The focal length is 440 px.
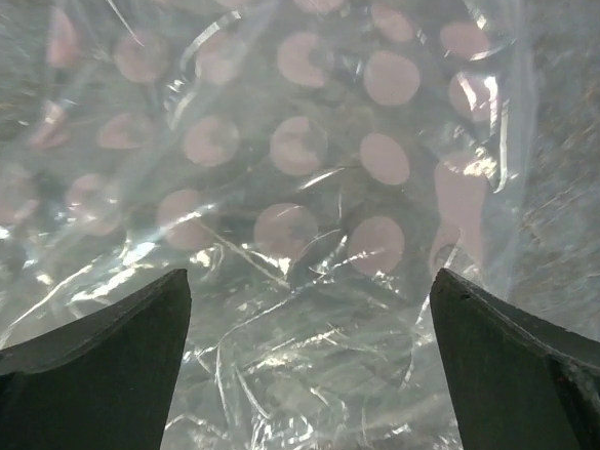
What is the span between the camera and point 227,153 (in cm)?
22.0

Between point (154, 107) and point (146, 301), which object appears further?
point (154, 107)

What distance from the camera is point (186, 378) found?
211mm

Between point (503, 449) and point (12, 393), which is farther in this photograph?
point (503, 449)

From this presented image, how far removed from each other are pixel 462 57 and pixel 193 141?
157 mm

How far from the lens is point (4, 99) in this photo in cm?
20.3

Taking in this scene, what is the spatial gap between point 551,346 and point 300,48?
19.4 cm

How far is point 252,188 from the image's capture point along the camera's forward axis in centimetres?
22.2

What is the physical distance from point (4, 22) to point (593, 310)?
34.4 centimetres

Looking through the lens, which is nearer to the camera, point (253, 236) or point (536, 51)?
point (253, 236)

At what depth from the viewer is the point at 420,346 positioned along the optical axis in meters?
0.234

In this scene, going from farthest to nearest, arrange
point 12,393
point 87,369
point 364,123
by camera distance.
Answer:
point 364,123
point 87,369
point 12,393

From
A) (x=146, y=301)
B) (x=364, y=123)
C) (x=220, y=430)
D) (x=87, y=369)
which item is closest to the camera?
(x=87, y=369)

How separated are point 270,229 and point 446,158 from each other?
106 mm

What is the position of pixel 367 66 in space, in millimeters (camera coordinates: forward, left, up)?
(237, -37, 85)

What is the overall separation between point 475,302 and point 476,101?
17.5cm

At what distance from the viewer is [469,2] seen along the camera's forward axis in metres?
0.251

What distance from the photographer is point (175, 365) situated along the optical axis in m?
0.135

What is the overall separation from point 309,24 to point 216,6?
47 mm

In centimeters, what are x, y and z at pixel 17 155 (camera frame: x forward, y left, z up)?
(20.3, 12.7, 3.1)

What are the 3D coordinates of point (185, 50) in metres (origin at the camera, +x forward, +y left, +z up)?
(0.219, 0.056, 0.086)

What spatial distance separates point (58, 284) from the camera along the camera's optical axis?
0.203 metres

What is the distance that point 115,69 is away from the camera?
0.213m
